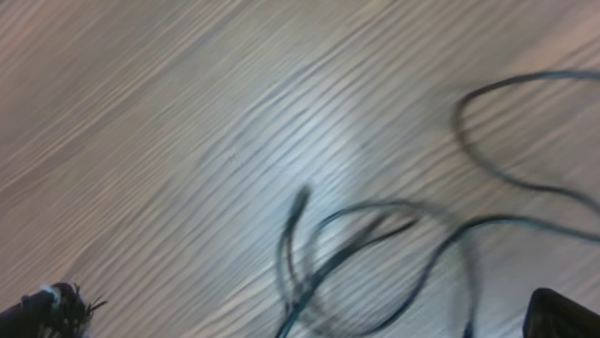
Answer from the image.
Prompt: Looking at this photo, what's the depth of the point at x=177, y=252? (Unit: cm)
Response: 42.6 cm

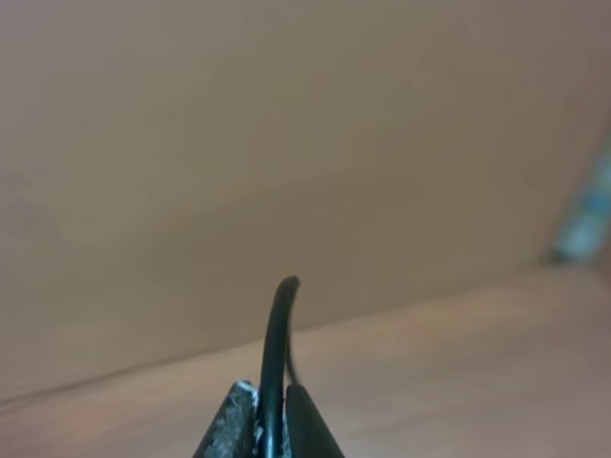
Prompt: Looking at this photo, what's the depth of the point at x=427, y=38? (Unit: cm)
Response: 44.6 cm

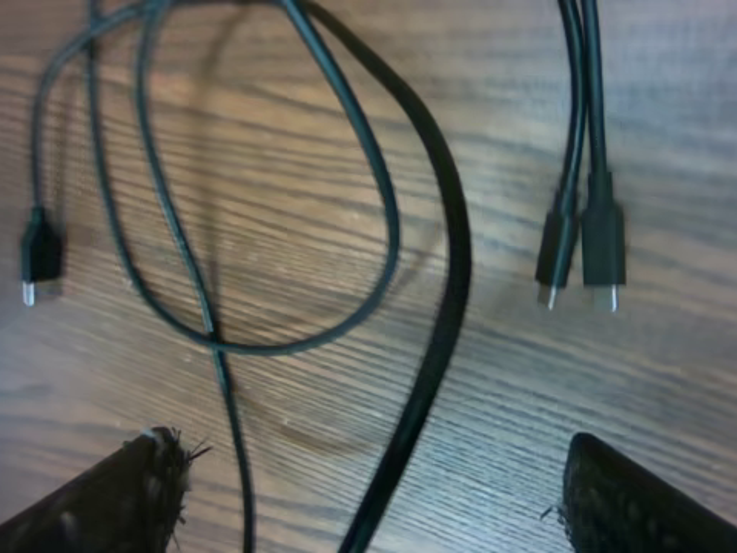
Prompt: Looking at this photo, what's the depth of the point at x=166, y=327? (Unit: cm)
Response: 22.9 cm

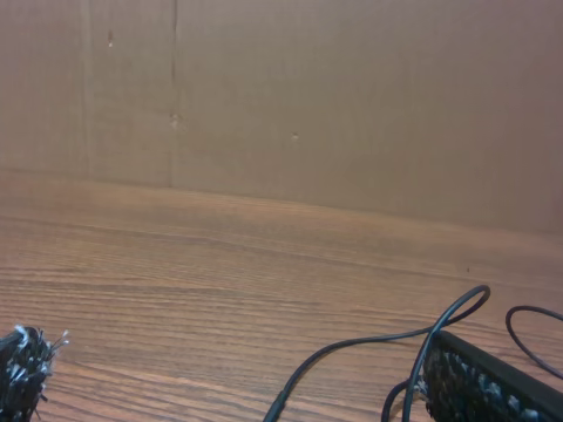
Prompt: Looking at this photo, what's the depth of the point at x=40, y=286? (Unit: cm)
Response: 36.5 cm

